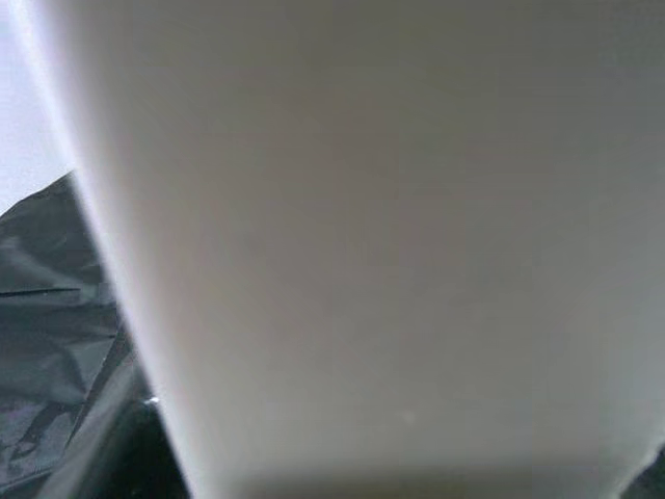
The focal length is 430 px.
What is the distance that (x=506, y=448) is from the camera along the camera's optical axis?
0.06 meters

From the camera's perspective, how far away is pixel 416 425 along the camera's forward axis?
0.06 metres

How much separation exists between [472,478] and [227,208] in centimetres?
5.3

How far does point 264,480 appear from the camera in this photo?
63 mm

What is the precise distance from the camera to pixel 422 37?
4.3 cm

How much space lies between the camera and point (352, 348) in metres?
0.06

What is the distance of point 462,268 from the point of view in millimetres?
51

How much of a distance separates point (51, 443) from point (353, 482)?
21.9cm

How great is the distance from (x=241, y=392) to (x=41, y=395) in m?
0.24

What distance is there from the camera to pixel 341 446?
61mm

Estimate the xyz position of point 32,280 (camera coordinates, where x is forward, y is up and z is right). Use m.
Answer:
(0.325, -0.027, -0.234)

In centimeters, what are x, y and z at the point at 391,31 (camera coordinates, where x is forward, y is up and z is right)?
(4.3, 2.2, 0.6)

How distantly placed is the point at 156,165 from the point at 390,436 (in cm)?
4.8

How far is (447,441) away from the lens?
2.37 inches

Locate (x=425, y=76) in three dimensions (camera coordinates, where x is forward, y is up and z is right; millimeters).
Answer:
(44, 18, 10)

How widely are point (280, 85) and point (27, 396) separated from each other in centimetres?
27.5

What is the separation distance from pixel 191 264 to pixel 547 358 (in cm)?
4.8

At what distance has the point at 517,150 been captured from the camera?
0.150 ft
